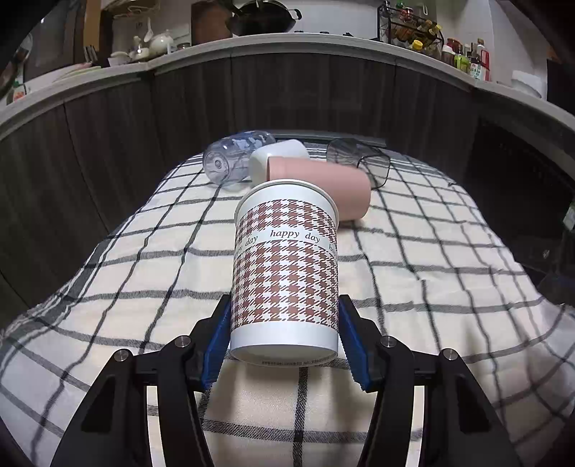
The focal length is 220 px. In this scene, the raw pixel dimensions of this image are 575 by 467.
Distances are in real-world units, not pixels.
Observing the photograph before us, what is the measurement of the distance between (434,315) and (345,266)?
3.74 inches

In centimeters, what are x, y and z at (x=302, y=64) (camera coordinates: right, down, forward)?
(5.9, -62.5, 57.9)

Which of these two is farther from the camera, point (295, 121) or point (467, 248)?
point (295, 121)

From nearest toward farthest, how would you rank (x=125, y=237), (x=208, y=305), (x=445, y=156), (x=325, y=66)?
(x=208, y=305)
(x=125, y=237)
(x=325, y=66)
(x=445, y=156)

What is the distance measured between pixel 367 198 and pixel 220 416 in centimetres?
22.9

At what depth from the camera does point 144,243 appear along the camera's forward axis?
0.219 meters

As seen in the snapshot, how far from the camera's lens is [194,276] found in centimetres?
18.6

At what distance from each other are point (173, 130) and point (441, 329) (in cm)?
104.6

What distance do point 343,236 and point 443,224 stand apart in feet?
0.523

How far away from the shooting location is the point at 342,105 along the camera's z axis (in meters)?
0.671

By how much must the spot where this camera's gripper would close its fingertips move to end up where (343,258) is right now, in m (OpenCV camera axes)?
(0.056, -0.021, 0.074)

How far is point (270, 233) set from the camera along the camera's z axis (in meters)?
0.107

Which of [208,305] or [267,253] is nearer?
[267,253]

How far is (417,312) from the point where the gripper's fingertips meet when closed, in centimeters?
11.5

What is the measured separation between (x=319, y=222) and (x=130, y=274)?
194 mm

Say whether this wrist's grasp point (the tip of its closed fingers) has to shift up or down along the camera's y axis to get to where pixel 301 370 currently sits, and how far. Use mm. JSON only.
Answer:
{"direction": "down", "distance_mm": 47}

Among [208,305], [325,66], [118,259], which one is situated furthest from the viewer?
[325,66]

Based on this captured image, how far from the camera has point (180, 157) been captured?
866 mm

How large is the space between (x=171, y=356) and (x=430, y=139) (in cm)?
99.9

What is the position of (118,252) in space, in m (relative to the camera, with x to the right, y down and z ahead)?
(-0.197, 0.010, 0.208)

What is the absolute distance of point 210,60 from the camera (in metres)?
0.574

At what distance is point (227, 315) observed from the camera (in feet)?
0.323

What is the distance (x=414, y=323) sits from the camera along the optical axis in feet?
0.481

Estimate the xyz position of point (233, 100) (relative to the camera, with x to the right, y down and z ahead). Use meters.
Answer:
(-0.193, -0.543, 0.691)

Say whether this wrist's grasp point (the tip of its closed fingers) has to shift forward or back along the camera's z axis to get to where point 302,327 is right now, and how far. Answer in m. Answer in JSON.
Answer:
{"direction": "back", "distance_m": 0.047}

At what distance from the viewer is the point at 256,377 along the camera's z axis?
12.2cm

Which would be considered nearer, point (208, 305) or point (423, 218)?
point (208, 305)
